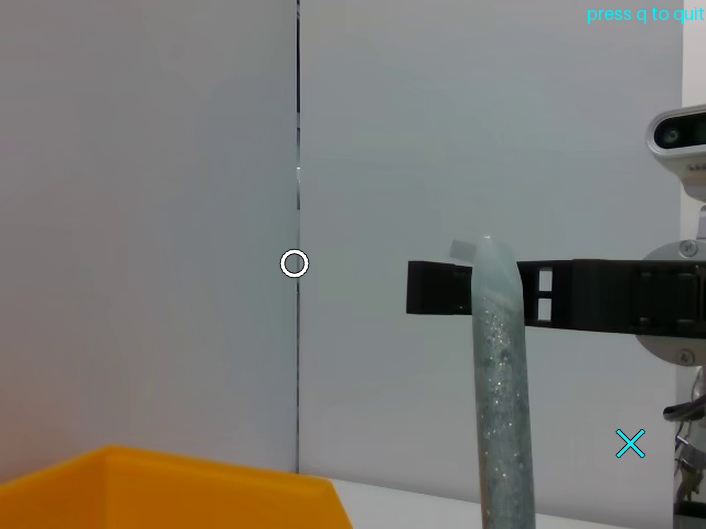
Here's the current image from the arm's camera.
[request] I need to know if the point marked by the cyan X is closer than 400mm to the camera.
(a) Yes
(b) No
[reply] b
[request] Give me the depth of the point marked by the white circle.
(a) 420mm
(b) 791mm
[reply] b
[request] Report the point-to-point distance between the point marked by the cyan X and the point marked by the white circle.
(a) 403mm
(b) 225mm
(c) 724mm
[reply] a
